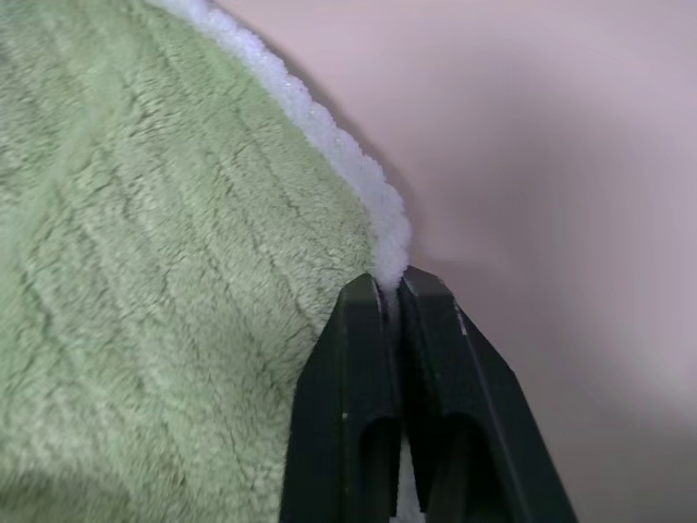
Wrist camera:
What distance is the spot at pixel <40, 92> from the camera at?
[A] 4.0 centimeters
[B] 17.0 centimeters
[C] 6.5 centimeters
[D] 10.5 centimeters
D

